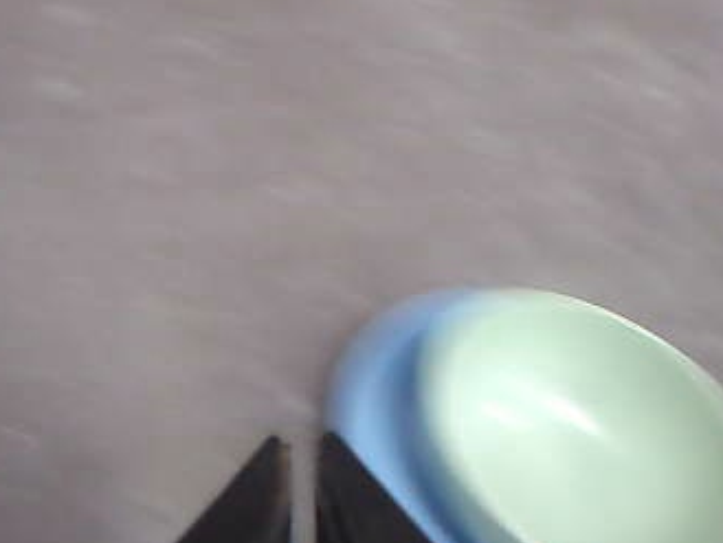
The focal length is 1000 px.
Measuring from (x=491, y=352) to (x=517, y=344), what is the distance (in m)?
0.014

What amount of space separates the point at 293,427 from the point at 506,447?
3.78 inches

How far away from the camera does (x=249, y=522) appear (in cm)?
9.9

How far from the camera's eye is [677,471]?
1.479 feet

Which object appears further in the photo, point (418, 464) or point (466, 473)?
point (418, 464)

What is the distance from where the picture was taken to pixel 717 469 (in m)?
0.442

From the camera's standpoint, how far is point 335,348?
47.5 centimetres

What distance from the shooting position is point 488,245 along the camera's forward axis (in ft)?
1.833

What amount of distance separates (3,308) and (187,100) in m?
0.189

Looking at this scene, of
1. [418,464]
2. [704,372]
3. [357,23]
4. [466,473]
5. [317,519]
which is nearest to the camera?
[317,519]

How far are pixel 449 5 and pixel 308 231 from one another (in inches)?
11.31

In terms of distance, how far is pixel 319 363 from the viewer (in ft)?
1.527

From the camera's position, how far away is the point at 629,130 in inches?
26.84

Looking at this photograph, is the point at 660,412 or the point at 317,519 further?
the point at 660,412

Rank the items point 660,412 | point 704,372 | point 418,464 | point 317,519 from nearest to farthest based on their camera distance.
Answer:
point 317,519 → point 418,464 → point 660,412 → point 704,372

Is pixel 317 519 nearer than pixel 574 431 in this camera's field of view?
Yes

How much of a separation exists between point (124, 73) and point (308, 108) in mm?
111

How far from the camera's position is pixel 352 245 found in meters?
0.527

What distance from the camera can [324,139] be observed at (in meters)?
0.581

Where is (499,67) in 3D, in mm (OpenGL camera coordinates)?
(96, 142, -693)

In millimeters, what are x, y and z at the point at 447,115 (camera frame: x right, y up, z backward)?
(54, 100, -634)

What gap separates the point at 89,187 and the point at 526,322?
0.744ft

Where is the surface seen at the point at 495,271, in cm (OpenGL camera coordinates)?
(7.2, 0.0, -54.6)
